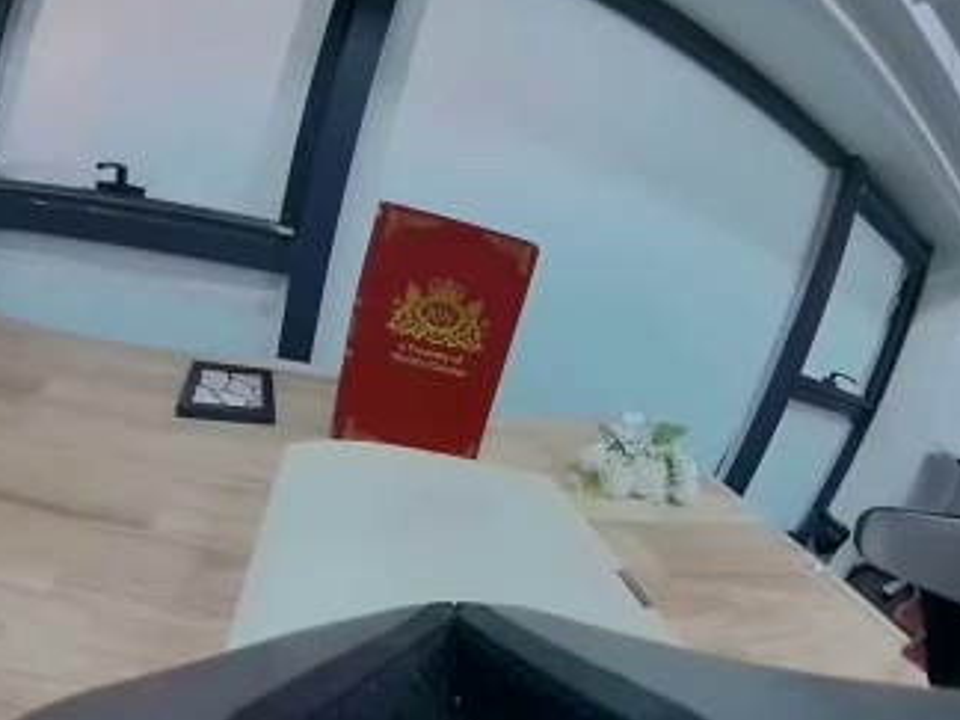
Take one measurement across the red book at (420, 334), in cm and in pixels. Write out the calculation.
Real size ≈ 17.3 cm
Edge pixels: (353, 317), (508, 357)
Apparent size = √((508 - 353)² + (357 - 317)²) = 160 px
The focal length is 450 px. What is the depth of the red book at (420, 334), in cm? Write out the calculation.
Distance from the camera = focal length × real size / apparent size = 450 × 17.3 / 160 = 48.7 cm
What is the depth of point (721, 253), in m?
1.259
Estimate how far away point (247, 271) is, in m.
0.922
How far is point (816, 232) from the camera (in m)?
1.342
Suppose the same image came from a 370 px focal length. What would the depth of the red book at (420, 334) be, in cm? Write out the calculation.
Distance from the camera = focal length × real size / apparent size = 370 × 17.3 / 160 = 40.0 cm
